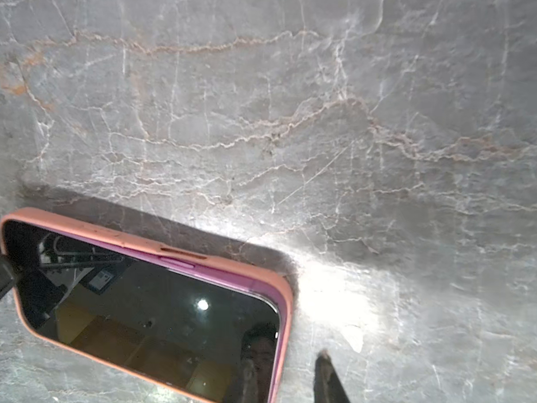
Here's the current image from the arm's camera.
Q1. lateral delta fingertips to the salmon-pink phone case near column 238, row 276
No need to be exact.
A1. 18 mm left

Q2. How far does the salmon-pink phone case lie from the point of view of this shot? No need to be exact.
A2. 131 mm

